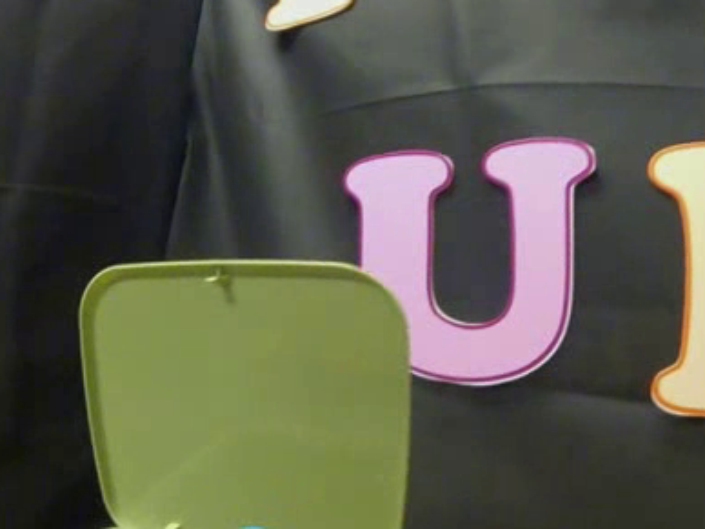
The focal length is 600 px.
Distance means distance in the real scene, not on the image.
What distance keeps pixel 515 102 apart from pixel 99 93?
0.640 metres

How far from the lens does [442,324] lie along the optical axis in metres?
0.660

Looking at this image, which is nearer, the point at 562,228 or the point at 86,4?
the point at 562,228

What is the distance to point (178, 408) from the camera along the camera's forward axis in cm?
26.9

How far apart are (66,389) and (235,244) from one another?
0.350 metres

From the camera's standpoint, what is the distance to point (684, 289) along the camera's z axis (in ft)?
1.715

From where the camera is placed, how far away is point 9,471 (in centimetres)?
72.5

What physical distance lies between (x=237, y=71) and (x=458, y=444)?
0.744 m

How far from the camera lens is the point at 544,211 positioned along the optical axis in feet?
2.028

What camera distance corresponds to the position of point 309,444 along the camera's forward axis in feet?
0.823

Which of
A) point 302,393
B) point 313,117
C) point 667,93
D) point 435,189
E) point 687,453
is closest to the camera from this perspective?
point 302,393

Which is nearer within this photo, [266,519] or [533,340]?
[266,519]

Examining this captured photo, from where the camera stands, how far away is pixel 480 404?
2.022ft

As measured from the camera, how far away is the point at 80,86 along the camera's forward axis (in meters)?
0.861

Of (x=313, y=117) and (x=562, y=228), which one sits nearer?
(x=562, y=228)

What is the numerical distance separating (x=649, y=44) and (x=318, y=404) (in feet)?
1.995

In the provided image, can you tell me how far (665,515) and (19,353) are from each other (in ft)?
2.740

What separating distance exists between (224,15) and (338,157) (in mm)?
484

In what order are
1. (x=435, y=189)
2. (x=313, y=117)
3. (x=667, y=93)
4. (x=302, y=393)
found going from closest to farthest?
(x=302, y=393) < (x=667, y=93) < (x=435, y=189) < (x=313, y=117)

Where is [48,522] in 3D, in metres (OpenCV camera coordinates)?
(-0.446, 0.423, 0.722)

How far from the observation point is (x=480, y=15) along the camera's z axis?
27.85 inches

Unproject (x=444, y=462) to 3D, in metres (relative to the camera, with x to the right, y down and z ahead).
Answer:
(0.107, 0.241, 0.622)

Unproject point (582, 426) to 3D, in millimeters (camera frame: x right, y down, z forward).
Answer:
(236, 170, 550)
